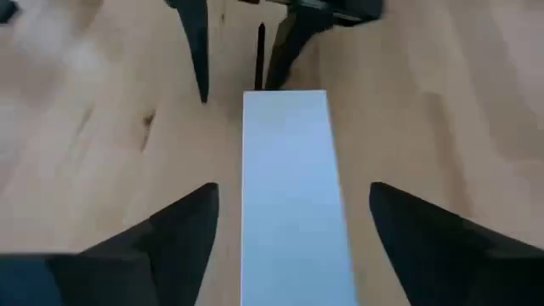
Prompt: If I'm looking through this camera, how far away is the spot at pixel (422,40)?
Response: It's 10.3 inches away.

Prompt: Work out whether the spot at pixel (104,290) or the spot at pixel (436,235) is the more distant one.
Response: The spot at pixel (436,235) lies farther out.

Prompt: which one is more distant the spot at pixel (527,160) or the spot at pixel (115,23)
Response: The spot at pixel (115,23) is further.

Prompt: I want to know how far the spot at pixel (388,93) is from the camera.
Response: 9.2 inches, roughly.

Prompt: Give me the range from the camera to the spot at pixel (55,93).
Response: I'd estimate 9.2 inches.

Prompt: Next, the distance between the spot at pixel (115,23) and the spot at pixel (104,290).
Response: Best guess: 11.8 inches.

